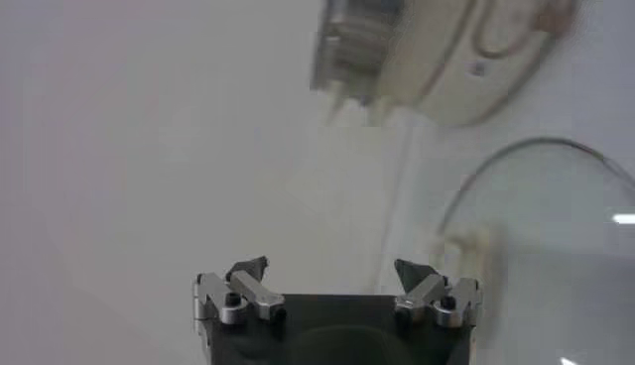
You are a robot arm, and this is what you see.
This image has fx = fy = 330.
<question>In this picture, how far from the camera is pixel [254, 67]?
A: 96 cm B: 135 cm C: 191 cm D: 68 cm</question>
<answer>D</answer>
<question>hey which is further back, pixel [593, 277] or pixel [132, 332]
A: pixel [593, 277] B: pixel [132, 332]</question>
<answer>B</answer>
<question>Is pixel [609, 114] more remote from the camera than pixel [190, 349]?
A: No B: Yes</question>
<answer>A</answer>
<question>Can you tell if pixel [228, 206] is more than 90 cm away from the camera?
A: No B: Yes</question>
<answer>A</answer>
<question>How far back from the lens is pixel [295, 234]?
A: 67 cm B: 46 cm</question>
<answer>A</answer>
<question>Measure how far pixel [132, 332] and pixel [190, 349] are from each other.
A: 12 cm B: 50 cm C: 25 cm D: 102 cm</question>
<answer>A</answer>
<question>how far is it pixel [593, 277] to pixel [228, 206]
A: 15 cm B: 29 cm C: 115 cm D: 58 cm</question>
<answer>D</answer>
